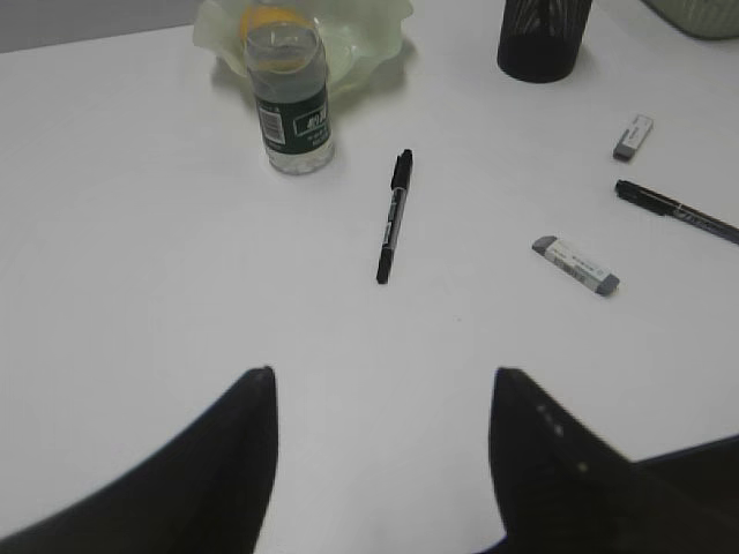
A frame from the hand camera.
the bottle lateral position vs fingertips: left by 7 cm
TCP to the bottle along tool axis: 34 cm
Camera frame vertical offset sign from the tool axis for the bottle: up
